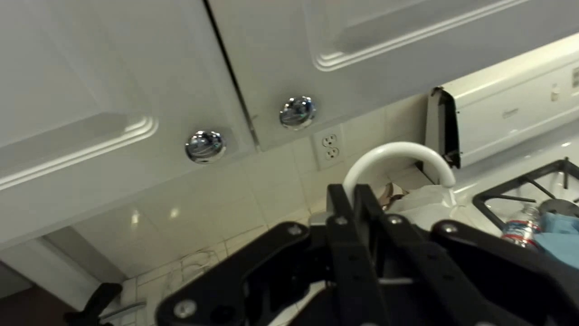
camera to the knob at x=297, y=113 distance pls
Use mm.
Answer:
approx. 265 millimetres
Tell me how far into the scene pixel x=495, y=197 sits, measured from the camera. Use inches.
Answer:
approx. 30.1 inches
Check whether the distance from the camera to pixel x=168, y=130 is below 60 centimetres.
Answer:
yes
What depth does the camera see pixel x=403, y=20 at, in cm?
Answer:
approx. 26.4 centimetres
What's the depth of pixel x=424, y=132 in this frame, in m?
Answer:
approx. 0.798 metres
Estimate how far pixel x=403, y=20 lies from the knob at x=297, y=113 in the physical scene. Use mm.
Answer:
approx. 112 millimetres
